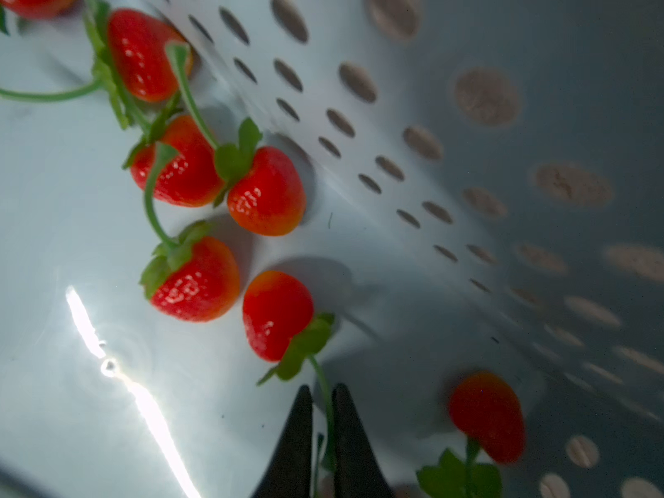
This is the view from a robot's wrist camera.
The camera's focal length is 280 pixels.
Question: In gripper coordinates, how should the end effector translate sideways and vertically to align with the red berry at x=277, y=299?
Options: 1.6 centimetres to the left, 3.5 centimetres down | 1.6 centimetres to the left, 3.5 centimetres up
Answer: 1.6 centimetres to the left, 3.5 centimetres up

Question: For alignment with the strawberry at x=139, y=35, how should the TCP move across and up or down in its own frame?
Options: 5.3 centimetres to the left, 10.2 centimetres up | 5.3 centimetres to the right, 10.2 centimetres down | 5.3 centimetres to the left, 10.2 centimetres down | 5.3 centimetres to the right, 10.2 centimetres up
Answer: 5.3 centimetres to the left, 10.2 centimetres up

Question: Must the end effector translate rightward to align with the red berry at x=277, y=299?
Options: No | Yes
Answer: No

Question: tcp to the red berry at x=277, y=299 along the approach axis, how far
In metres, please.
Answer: 0.008 metres

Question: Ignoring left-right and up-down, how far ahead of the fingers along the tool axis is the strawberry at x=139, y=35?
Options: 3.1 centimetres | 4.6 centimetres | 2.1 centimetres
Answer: 3.1 centimetres

